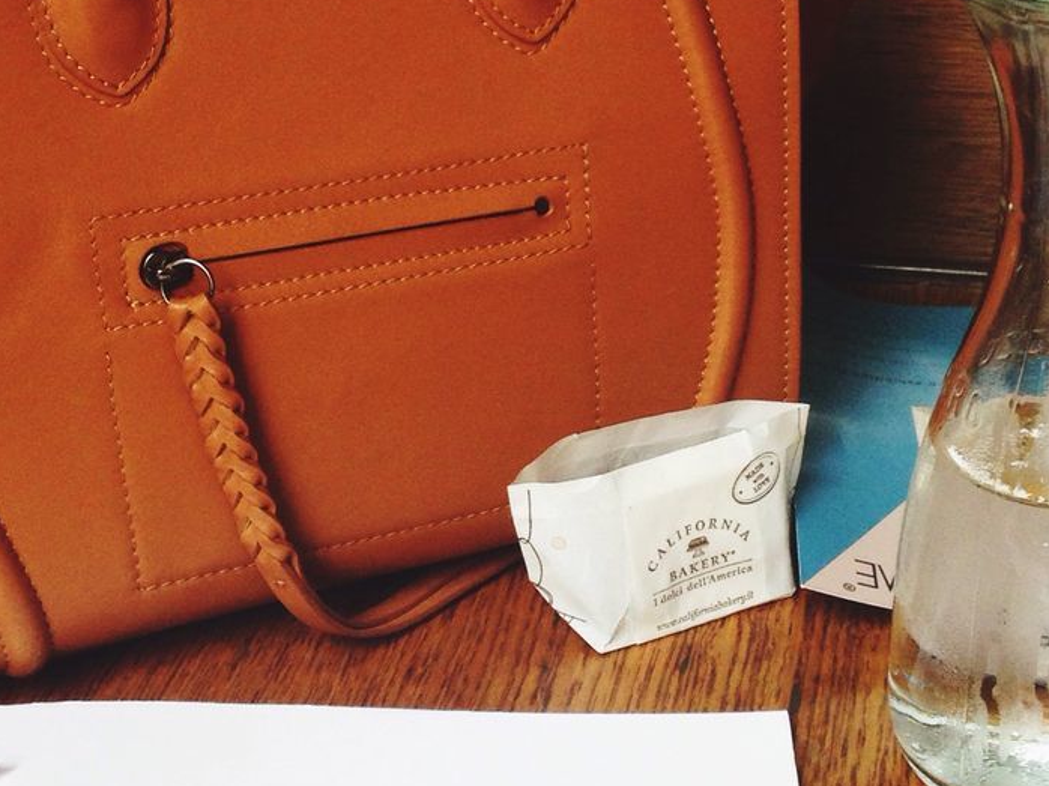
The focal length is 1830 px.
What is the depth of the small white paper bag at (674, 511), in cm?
71.8
